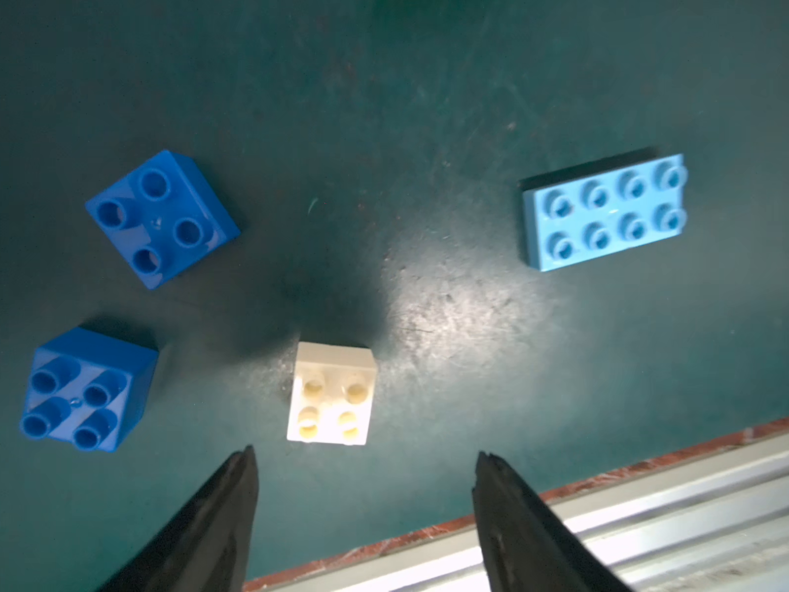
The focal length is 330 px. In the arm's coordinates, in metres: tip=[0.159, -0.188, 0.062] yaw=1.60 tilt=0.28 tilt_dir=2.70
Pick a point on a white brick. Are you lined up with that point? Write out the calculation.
White brick: at (331, 395)
Where the gripper would land: (355, 408)
Offset right in the image ~ -0.009 m
Offset up in the image ~ 0.004 m
Image right, in the arm's axes = (cos(yaw), sin(yaw)) = (cos(1.60), sin(1.60)) = (-0.029, 1.000)
Image up, in the arm's axes = (-sin(yaw), cos(yaw)) = (-1.000, -0.029)
Move = offset right * image right + offset up * image up = -0.009 * (-0.029, 1.000) + 0.004 * (-1.000, -0.029) = (-0.004, -0.009) m
New position = tip + move = (0.159, -0.188) + (-0.004, -0.009) = (0.155, -0.197) m
Length of the move = sqrt((-0.004)**2 + (-0.009)**2) = 0.010 m
Lined up (within 0.02 m)? 0.010 < 0.02, so yes
